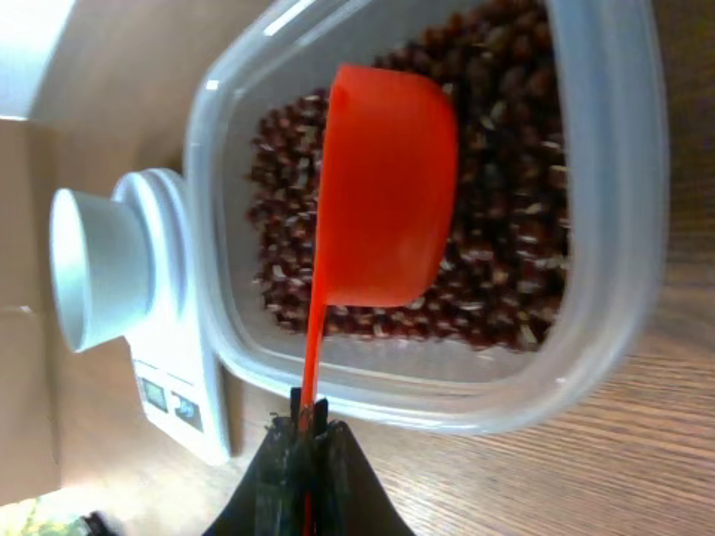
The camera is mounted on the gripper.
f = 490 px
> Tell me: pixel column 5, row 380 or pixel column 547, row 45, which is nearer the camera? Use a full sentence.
Of pixel column 5, row 380 and pixel column 547, row 45, the camera is closer to pixel column 547, row 45.
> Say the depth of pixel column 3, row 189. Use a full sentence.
Measured from the camera, pixel column 3, row 189 is 38.2 inches away.
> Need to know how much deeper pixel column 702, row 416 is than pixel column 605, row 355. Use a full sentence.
Depth-wise, pixel column 702, row 416 exceeds pixel column 605, row 355 by 2.0 inches.
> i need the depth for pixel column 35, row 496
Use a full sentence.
The z-distance from the camera to pixel column 35, row 496 is 38.5 inches.
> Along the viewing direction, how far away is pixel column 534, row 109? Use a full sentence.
The camera is separated from pixel column 534, row 109 by 4.7 inches.
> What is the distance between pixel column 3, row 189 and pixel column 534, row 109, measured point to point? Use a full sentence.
Pixel column 3, row 189 and pixel column 534, row 109 sit about 46.2 inches from each other.
